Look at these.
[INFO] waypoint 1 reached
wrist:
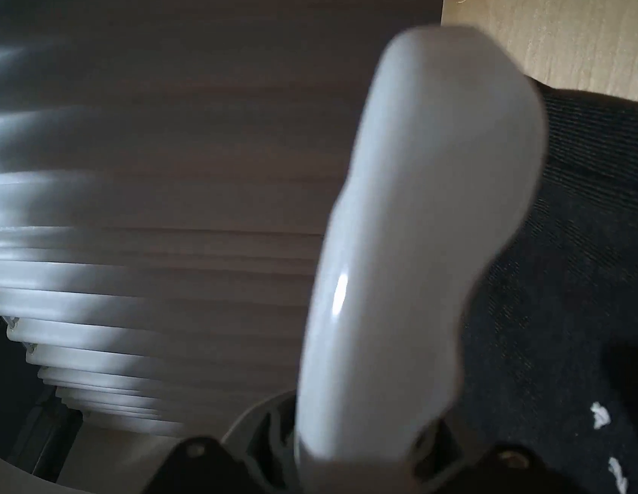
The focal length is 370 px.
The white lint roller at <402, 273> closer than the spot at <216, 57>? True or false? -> true
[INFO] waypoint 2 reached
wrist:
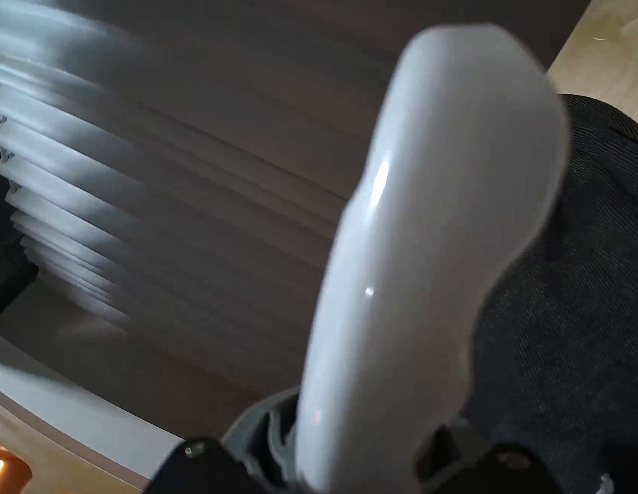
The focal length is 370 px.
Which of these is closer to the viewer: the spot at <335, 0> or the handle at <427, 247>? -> the handle at <427, 247>
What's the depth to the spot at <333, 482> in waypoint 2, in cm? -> 7.0 cm
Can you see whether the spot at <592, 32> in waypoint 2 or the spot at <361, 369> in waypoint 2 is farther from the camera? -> the spot at <592, 32> in waypoint 2
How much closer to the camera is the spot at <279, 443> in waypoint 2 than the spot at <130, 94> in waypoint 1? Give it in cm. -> 102.1 cm
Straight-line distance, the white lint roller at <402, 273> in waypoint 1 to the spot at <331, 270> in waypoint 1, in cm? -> 1.4 cm
